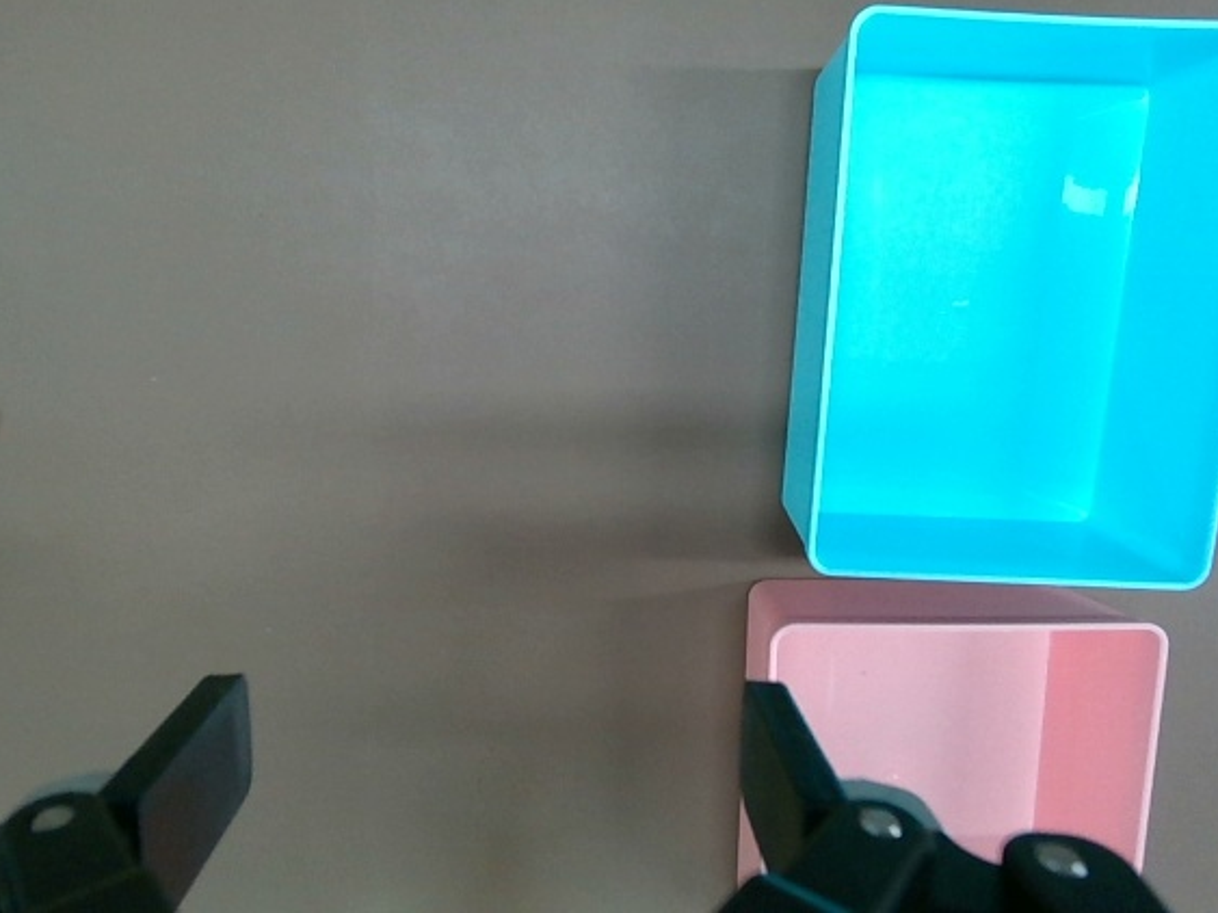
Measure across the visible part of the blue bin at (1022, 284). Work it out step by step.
True size: about 31.9 cm
Opposite edges: (1006, 581), (1032, 17)
Size in pixels = sqrt((1032 - 1006)^2 + (581 - 17)^2) = 565 px
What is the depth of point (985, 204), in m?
0.560
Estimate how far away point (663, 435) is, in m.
0.584
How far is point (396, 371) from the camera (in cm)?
57.9
